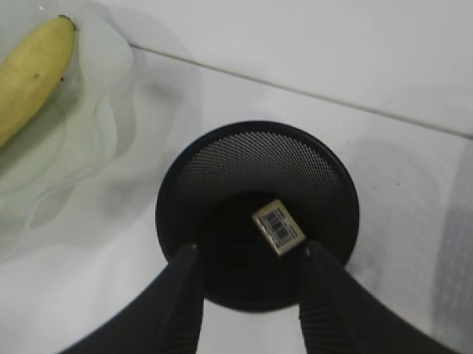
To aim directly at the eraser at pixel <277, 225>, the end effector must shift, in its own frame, down.
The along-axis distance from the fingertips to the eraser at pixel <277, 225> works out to 11 centimetres.
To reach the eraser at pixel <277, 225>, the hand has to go right.
